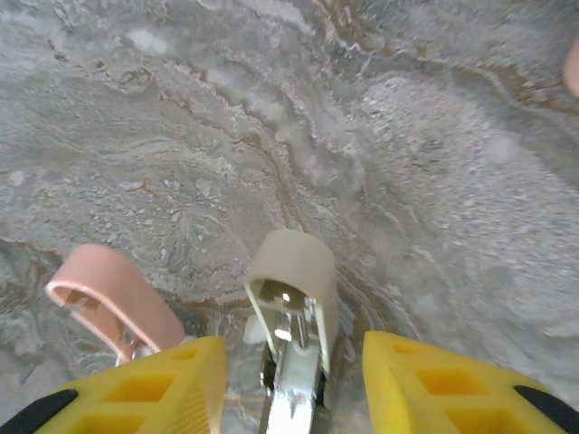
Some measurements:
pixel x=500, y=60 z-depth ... 16 cm
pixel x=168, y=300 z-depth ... 17 cm
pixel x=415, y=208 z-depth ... 15 cm
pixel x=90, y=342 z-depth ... 18 cm
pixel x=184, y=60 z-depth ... 20 cm
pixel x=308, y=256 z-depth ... 9 cm
